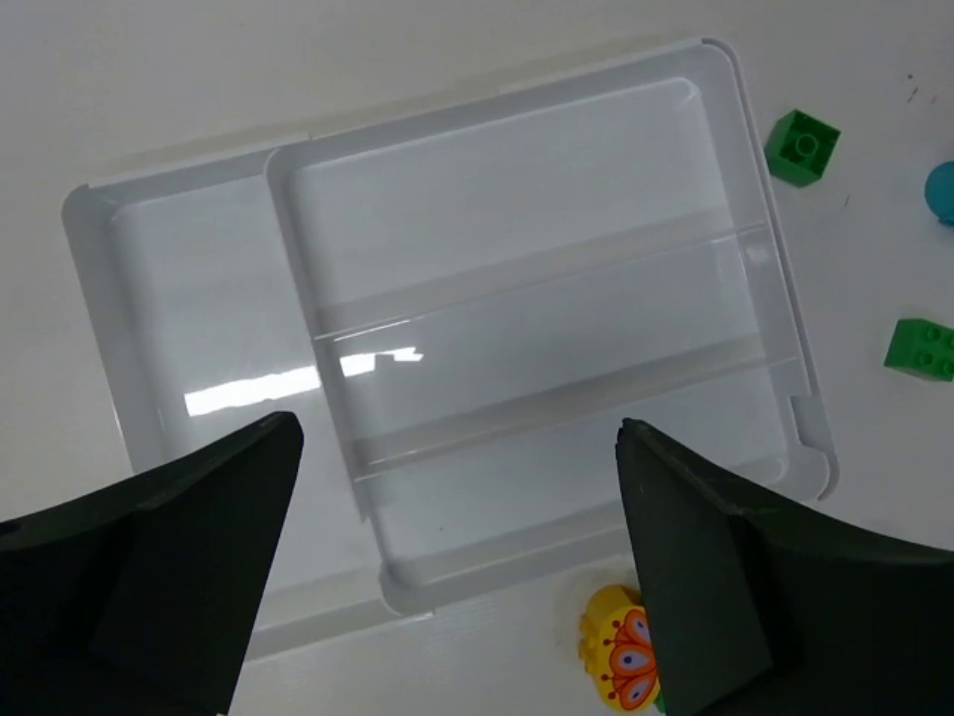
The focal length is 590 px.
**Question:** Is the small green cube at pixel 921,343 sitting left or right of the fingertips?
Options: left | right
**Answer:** right

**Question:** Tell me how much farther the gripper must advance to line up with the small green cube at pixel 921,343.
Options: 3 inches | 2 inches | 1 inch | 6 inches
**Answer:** 6 inches

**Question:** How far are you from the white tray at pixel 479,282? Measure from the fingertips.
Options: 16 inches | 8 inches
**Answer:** 8 inches

